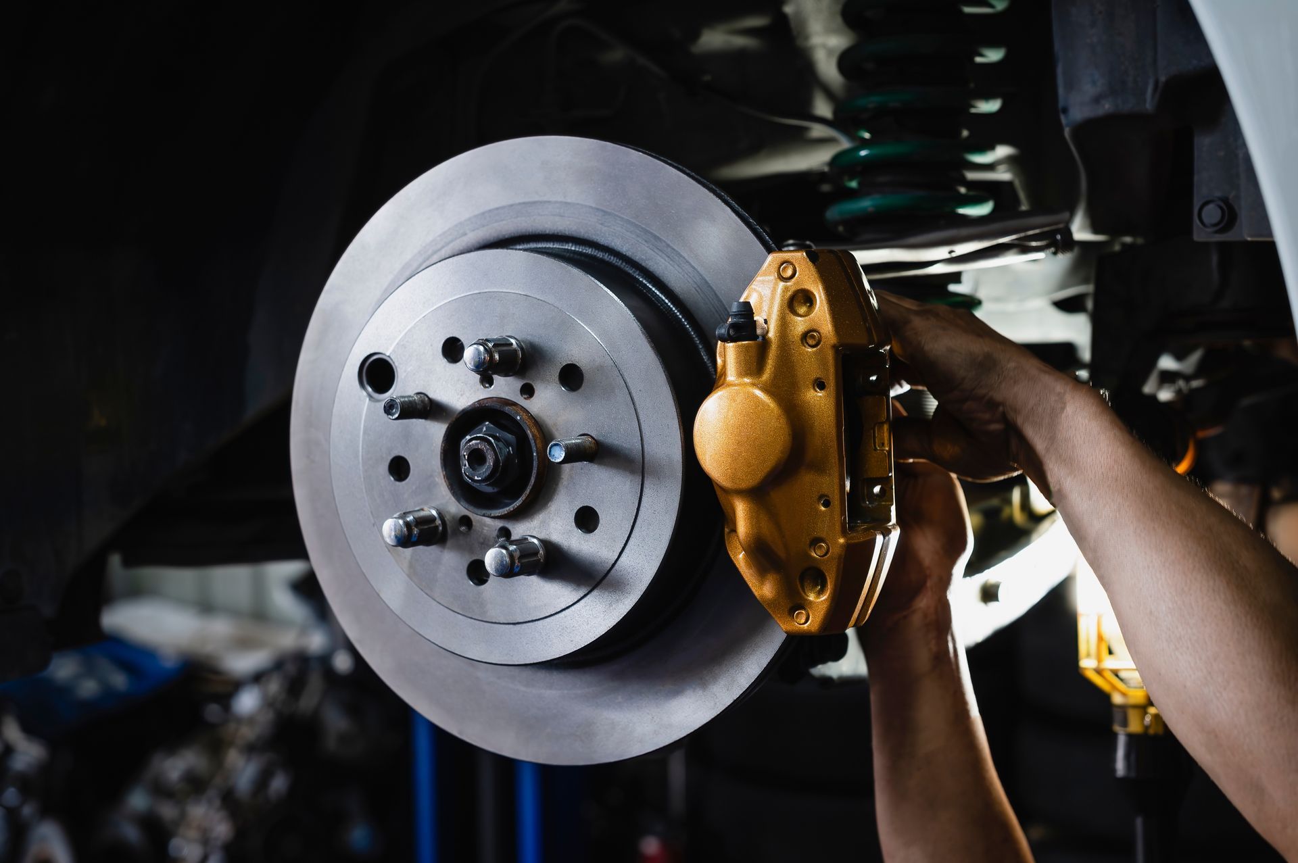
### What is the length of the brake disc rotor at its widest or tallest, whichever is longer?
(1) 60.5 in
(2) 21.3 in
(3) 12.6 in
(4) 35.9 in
(3)

